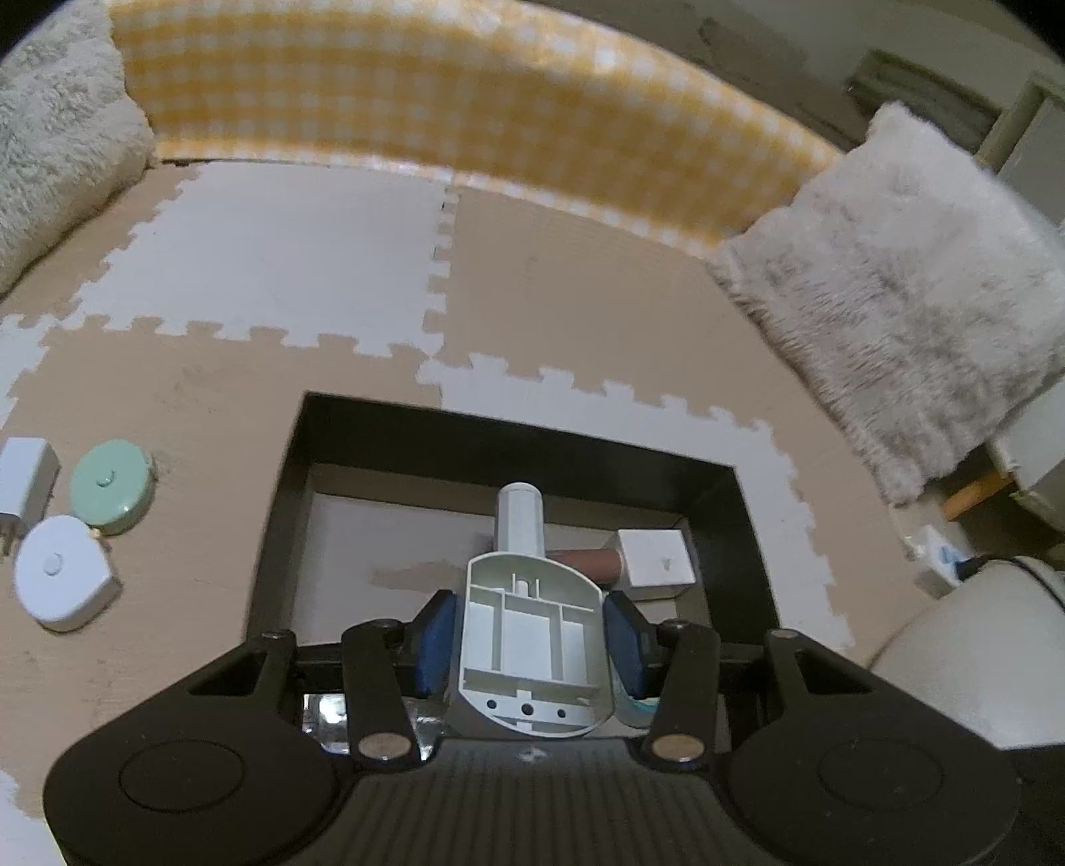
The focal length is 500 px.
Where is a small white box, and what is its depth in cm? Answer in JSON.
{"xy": [656, 566], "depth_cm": 23.6}
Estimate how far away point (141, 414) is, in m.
0.210
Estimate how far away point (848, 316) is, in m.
0.392
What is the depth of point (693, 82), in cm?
35.0
